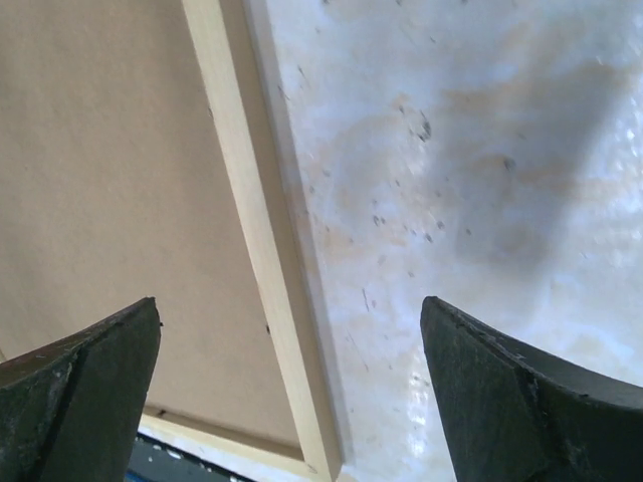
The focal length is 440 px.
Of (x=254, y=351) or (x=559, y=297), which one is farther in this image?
(x=254, y=351)

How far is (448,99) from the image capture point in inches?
5.67

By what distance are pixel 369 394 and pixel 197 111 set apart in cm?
15.8

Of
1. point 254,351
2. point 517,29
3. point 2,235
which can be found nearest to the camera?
point 517,29

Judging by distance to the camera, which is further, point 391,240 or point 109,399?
point 391,240

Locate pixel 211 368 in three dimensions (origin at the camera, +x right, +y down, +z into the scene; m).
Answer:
(-0.066, 0.076, 0.257)

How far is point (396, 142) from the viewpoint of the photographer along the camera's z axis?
0.157 metres

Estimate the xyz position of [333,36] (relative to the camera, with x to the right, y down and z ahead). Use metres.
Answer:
(0.004, -0.070, 0.149)

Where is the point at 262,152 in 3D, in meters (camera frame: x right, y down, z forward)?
(-0.024, -0.036, 0.174)

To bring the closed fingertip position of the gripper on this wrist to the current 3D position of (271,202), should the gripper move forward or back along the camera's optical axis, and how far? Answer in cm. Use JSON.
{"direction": "forward", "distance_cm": 3.4}

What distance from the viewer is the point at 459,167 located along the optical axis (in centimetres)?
15.3

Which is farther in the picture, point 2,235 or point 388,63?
point 2,235

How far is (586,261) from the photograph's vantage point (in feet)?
0.493

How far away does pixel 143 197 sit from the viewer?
0.215 metres

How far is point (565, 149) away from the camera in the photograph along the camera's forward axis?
0.137 metres

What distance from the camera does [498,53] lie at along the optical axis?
0.133 m

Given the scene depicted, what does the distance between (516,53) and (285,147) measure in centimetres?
8.7

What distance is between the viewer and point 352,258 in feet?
0.617

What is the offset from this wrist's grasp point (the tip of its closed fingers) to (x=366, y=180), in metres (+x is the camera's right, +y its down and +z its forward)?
(0.028, -0.045, 0.020)

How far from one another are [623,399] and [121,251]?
238mm

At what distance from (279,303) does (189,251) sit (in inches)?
2.21

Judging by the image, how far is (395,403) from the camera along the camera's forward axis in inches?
8.57

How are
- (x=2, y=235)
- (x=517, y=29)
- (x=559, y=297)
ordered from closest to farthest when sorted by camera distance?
(x=517, y=29) < (x=559, y=297) < (x=2, y=235)

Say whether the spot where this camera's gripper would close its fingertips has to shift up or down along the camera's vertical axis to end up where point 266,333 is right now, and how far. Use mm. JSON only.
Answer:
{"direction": "down", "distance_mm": 27}

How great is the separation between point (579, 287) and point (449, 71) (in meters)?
0.087

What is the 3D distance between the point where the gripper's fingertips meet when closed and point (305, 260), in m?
0.051

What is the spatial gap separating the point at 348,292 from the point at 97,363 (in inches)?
4.68
